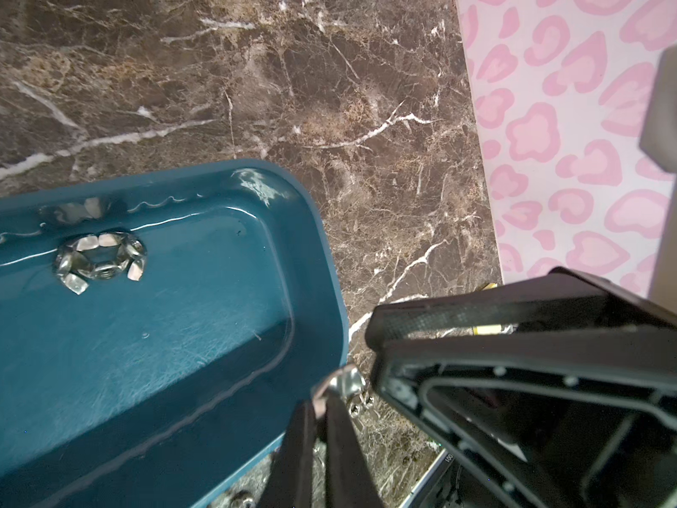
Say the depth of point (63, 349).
6.2 inches

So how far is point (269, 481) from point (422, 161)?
14.9 inches

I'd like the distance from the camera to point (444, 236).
16.0 inches

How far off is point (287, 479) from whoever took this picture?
2.4 inches

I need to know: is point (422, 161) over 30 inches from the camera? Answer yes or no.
no

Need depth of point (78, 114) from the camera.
6.6 inches

